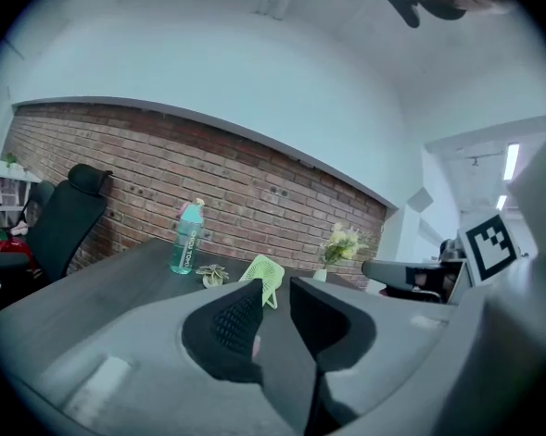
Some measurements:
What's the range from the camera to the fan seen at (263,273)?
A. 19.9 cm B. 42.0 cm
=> B. 42.0 cm
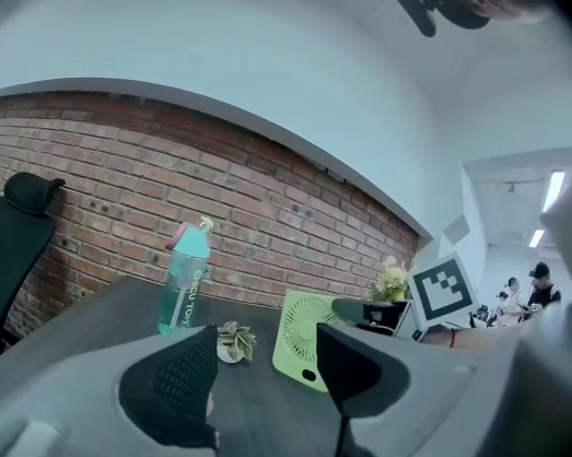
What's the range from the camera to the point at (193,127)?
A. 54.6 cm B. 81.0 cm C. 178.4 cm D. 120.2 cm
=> A. 54.6 cm
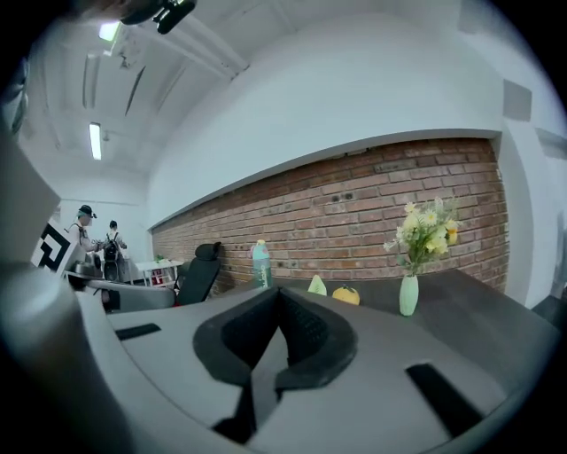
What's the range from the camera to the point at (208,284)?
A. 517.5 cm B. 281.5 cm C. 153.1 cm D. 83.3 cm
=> D. 83.3 cm
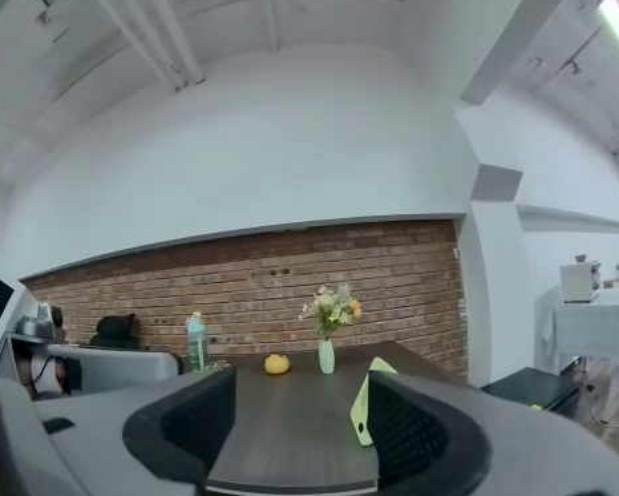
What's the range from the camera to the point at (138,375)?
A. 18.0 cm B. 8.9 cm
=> B. 8.9 cm
